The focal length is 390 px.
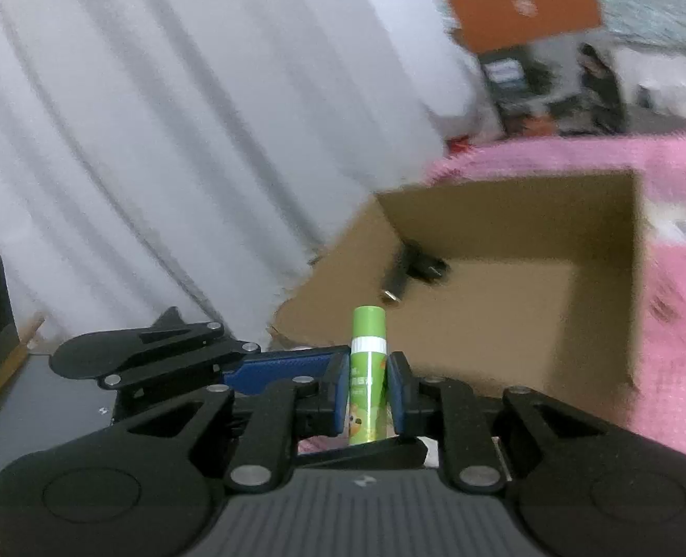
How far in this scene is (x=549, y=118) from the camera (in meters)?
1.02

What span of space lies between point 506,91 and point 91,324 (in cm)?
142.2

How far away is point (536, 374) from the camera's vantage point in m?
0.30

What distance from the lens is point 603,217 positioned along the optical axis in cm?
30.7

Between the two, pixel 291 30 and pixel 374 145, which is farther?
pixel 374 145

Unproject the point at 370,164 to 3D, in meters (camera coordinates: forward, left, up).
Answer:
(1.458, -0.104, 0.440)

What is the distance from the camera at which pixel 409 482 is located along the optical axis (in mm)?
55

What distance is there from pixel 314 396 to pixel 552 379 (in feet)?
0.88

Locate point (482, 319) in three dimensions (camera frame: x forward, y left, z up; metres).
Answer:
(0.376, -0.142, -0.042)

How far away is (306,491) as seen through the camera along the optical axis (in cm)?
5.4

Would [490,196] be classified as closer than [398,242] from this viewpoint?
Yes

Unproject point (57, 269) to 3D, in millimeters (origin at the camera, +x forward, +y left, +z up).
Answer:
(885, 810, 24)

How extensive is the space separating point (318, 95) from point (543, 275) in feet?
3.92

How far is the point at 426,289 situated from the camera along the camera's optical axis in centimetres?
45.3

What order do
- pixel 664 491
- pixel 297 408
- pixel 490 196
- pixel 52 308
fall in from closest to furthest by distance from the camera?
pixel 664 491 → pixel 297 408 → pixel 490 196 → pixel 52 308

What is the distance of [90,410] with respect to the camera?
106 mm

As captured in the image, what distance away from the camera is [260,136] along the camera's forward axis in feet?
4.05

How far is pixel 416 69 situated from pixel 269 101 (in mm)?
599

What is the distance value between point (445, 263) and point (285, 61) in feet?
3.82

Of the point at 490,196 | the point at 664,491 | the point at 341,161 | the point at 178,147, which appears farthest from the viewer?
the point at 341,161

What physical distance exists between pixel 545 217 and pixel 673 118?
1.42 m

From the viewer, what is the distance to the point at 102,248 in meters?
0.97

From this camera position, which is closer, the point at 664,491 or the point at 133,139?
the point at 664,491
